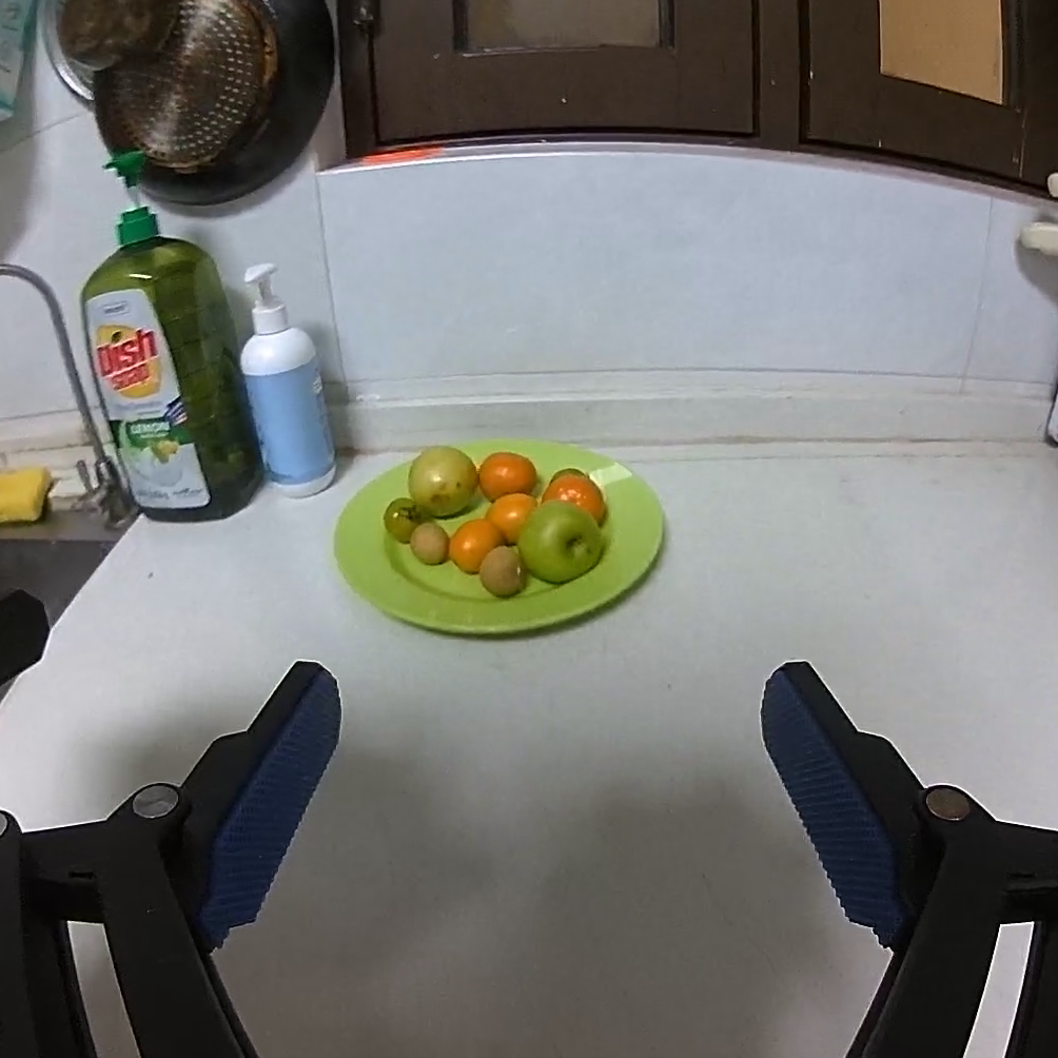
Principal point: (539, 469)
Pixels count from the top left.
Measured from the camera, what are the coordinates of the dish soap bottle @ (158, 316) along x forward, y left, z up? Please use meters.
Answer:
[0.387, 0.275, 0.120]
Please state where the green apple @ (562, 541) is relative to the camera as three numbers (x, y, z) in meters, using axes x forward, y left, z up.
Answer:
[0.377, -0.007, -0.031]
